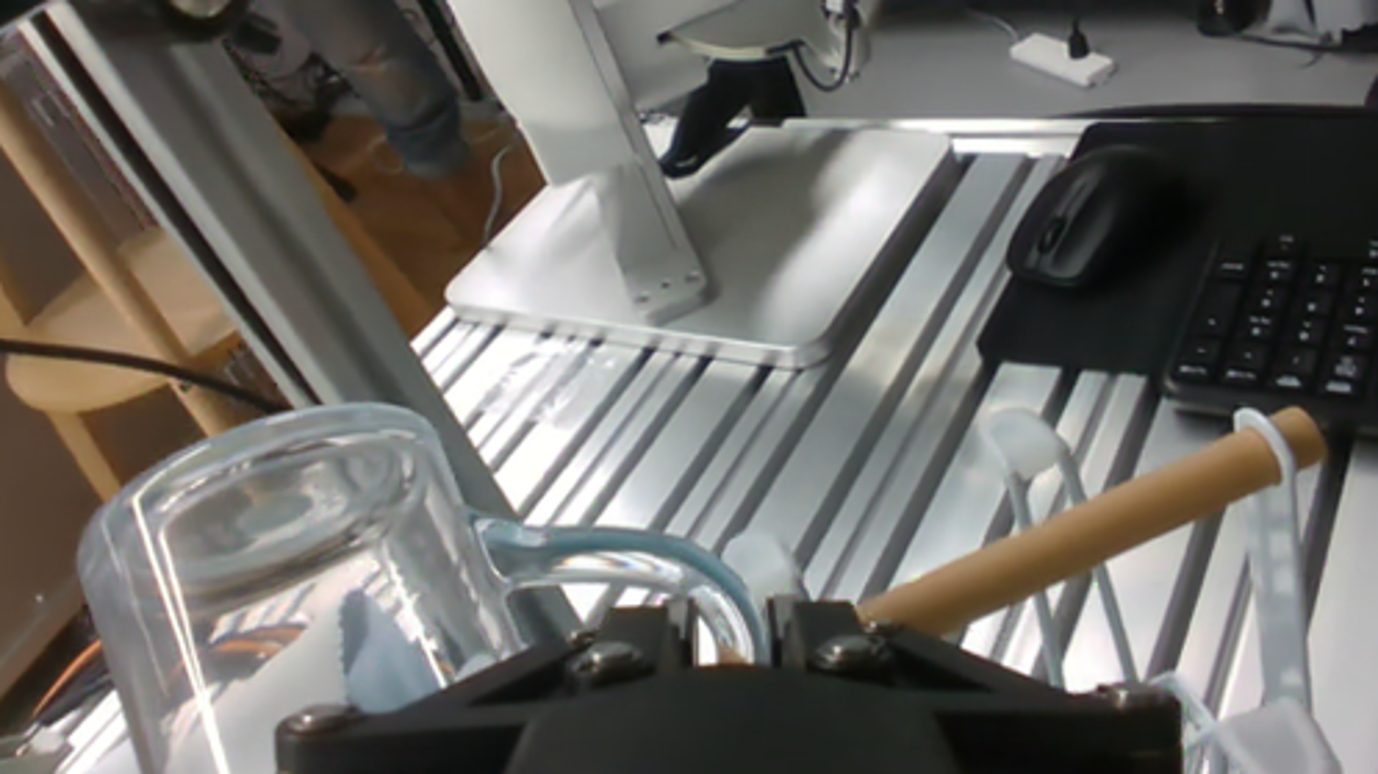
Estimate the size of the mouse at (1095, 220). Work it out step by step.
True size ≈ 9.5 cm
Edges: (1034, 282), (1160, 157)
Size in pixels = sqrt((1160 - 1034)^2 + (282 - 157)^2) = 177 px
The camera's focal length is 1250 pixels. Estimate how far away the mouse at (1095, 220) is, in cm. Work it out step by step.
Depth = focal length * true size / size in pixels = 1250 * 9.5 / 177 = 67.1 cm
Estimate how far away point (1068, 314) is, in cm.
61.8
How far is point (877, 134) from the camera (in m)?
0.793
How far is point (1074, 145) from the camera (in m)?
0.737
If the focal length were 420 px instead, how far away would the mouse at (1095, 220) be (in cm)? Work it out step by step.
Depth = focal length * true size / size in pixels = 420 * 9.5 / 177 = 22.5 cm
